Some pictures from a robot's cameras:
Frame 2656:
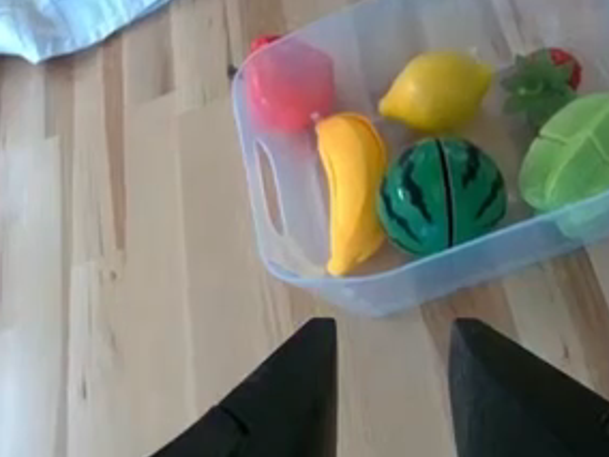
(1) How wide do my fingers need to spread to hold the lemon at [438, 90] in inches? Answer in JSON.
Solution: {"answer_in": 1.8}
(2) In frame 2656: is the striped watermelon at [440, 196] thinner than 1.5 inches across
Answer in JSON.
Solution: {"answer": false}
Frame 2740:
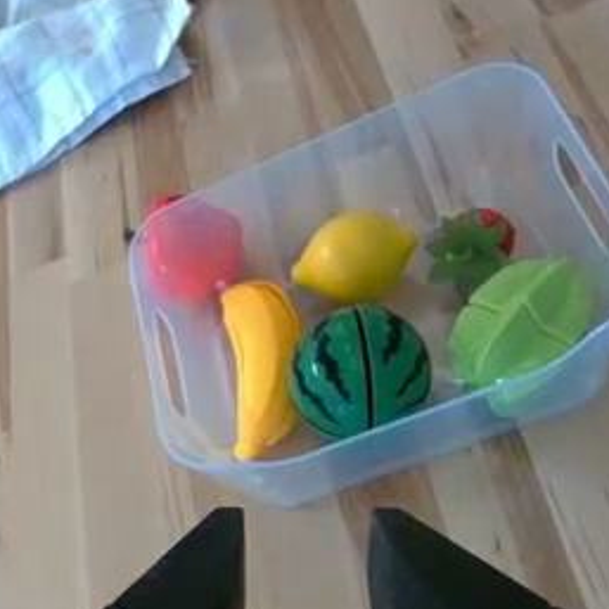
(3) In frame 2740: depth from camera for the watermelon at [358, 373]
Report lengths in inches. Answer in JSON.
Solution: {"answer_in": 12.8}
